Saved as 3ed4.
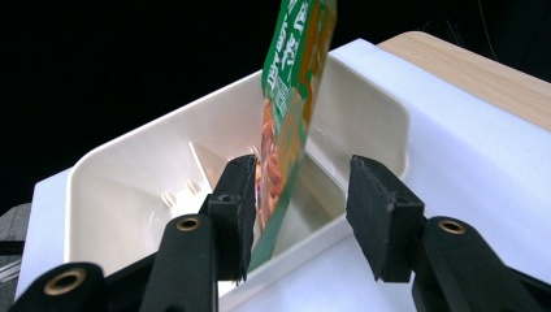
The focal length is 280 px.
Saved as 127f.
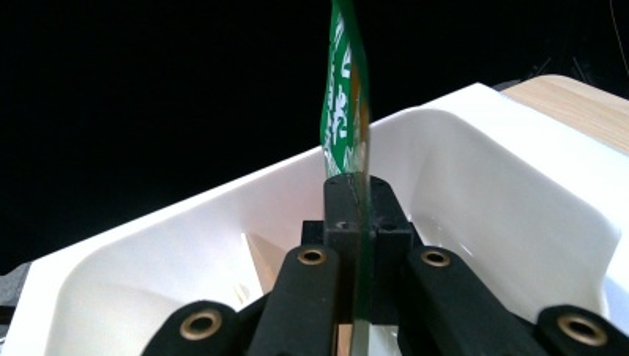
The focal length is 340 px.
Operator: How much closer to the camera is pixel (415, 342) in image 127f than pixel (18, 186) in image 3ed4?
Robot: 93.4 cm
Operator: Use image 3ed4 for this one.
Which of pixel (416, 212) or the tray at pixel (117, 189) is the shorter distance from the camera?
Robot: pixel (416, 212)
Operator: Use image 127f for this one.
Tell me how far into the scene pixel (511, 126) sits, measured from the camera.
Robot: around 32.9 cm
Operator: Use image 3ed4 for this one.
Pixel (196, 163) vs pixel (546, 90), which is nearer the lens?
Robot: pixel (196, 163)
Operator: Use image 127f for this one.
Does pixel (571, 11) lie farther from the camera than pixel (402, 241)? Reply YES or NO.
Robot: YES
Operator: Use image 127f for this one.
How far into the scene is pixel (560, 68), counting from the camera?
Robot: around 114.3 cm
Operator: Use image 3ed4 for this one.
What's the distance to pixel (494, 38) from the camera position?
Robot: around 109.6 cm
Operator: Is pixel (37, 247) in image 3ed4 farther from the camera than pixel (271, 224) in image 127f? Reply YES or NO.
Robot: YES
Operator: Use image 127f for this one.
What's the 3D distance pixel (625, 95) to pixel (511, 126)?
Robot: around 106.4 cm
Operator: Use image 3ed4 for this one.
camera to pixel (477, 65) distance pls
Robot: around 38.3 cm
